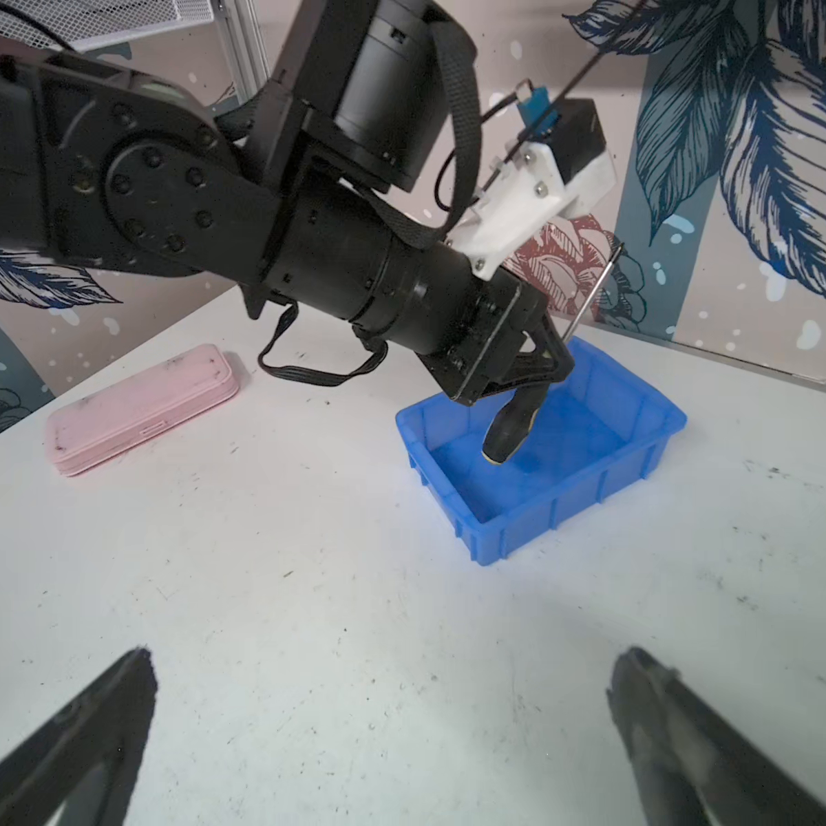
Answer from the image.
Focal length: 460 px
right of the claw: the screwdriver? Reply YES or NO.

YES.

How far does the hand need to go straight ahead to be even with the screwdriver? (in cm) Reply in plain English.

Around 22.0 centimeters to go.

